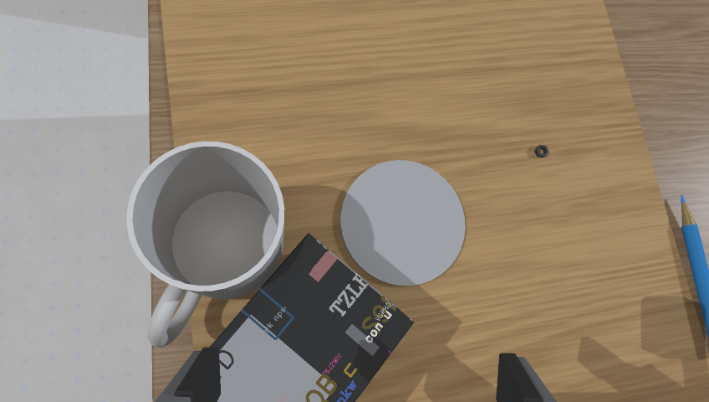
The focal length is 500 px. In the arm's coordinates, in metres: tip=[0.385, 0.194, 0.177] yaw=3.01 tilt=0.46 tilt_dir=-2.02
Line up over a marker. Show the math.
Marker: at (696, 260)
Spot straight below the gripper: (327, 352)
Error right in the picture ≈ 0.314 m
Error up in the picture ≈ 0.073 m
Picture right, in the arm's axes = (cos(yaw), sin(yaw)) = (cos(3.01), sin(3.01)) = (-0.991, 0.131)
Picture up, in the arm's axes = (-sin(yaw), cos(yaw)) = (-0.131, -0.991)
Move = error right · picture right + error up · picture up = 0.314 · (-0.991, 0.131) + 0.073 · (-0.131, -0.991) = (-0.321, -0.031) m
Target = tip + move = (0.385, 0.194) + (-0.321, -0.031) = (0.064, 0.163) m
Length of the move = √((-0.321)² + (-0.031)²) = 0.322 m
Lined up before moving (within 0.02 m)? 0.322 ≥ 0.02, so no
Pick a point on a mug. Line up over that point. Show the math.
Mug: at (205, 229)
Spot straight below the gripper: (327, 352)
Error right in the picture ≈ -0.086 m
Error up in the picture ≈ 0.081 m
Picture right, in the arm's axes = (cos(yaw), sin(yaw)) = (cos(3.01), sin(3.01)) = (-0.991, 0.131)
Picture up, in the arm's axes = (-sin(yaw), cos(yaw)) = (-0.131, -0.991)
Move = error right · picture right + error up · picture up = -0.086 · (-0.991, 0.131) + 0.081 · (-0.131, -0.991) = (0.075, -0.092) m
Target = tip + move = (0.385, 0.194) + (0.075, -0.092) = (0.460, 0.102) m
Length of the move = √(0.075² + (-0.092)²) = 0.119 m
Lined up before moving (within 0.02 m)? 0.119 ≥ 0.02, so no
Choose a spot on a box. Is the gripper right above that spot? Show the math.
Box: at (308, 333)
Spot straight below the gripper: (327, 352)
Error right in the picture ≈ -0.010 m
Error up in the picture ≈ 0.010 m
Picture right, in the arm's axes = (cos(yaw), sin(yaw)) = (cos(3.01), sin(3.01)) = (-0.991, 0.131)
Picture up, in the arm's axes = (-sin(yaw), cos(yaw)) = (-0.131, -0.991)
Move = error right · picture right + error up · picture up = -0.010 · (-0.991, 0.131) + 0.010 · (-0.131, -0.991) = (0.009, -0.011) m
Target = tip + move = (0.385, 0.194) + (0.009, -0.011) = (0.394, 0.183) m
Length of the move = √(0.009² + (-0.011)²) = 0.014 m
Lined up (within 0.02 m)? 0.014 < 0.02, so yes
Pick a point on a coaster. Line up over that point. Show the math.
Coaster: at (402, 223)
Spot straight below the gripper: (327, 352)
Error right in the picture ≈ 0.064 m
Error up in the picture ≈ 0.093 m
Picture right, in the arm's axes = (cos(yaw), sin(yaw)) = (cos(3.01), sin(3.01)) = (-0.991, 0.131)
Picture up, in the arm's axes = (-sin(yaw), cos(yaw)) = (-0.131, -0.991)
Move = error right · picture right + error up · picture up = 0.064 · (-0.991, 0.131) + 0.093 · (-0.131, -0.991) = (-0.076, -0.084) m
Target = tip + move = (0.385, 0.194) + (-0.076, -0.084) = (0.309, 0.110) m
Length of the move = √((-0.076)² + (-0.084)²) = 0.113 m
Lined up before moving (within 0.02 m)? 0.113 ≥ 0.02, so no
